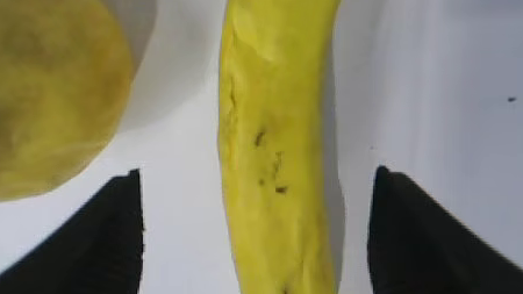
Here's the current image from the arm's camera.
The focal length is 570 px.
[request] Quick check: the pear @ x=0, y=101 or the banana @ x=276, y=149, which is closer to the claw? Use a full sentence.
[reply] Relative to the fingertips, the closer of the pear @ x=0, y=101 and the banana @ x=276, y=149 is the banana.
